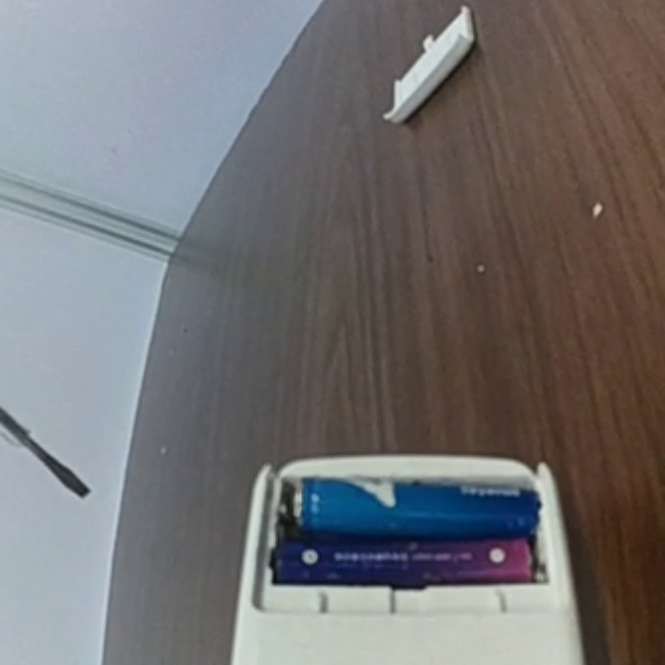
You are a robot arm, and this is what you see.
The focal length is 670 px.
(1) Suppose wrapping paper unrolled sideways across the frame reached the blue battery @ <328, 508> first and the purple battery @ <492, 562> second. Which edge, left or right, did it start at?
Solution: left
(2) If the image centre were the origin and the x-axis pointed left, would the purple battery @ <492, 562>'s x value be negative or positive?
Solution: negative
